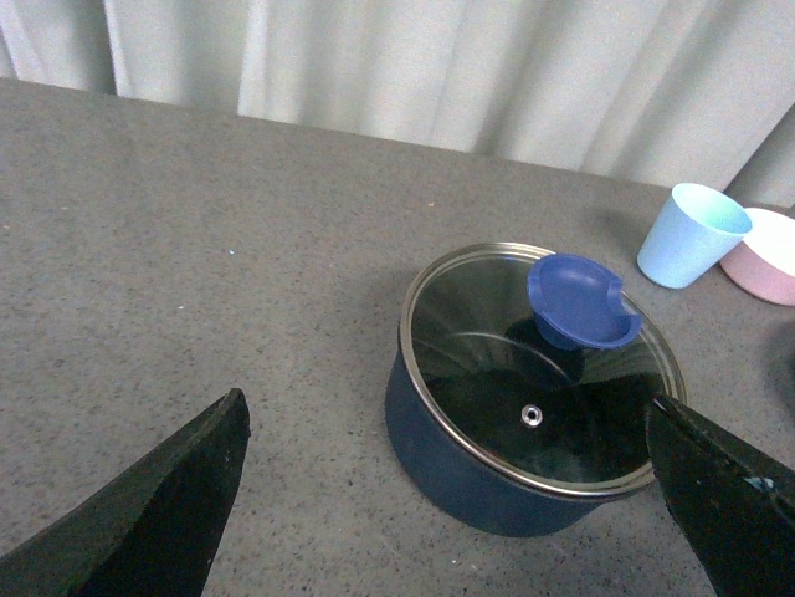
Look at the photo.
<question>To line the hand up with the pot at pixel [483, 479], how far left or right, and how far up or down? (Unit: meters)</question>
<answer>Right by 0.033 meters and down by 0.121 meters.</answer>
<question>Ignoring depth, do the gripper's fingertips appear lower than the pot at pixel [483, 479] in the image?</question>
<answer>No.</answer>
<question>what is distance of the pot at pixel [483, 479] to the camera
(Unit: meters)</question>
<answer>0.237 meters.</answer>
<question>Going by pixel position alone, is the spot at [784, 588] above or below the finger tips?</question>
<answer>Below.</answer>
